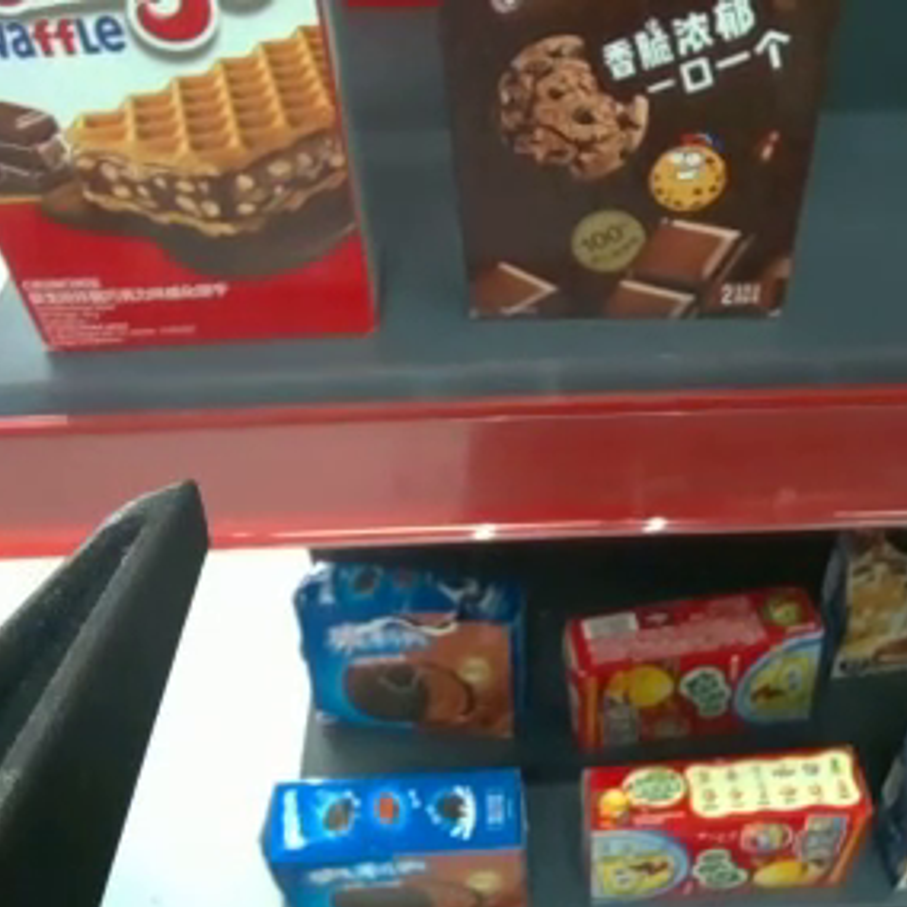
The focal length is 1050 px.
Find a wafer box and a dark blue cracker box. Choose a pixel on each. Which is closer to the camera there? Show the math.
Wafer box: pixel (138, 116), depth ≈ 22.8 cm
Dark blue cracker box: pixel (394, 851), depth ≈ 49.0 cm
Comparison: 22.8 < 49.0
Answer: wafer box
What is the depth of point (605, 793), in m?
0.507
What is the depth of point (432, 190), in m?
0.316
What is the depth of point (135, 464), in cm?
26.8
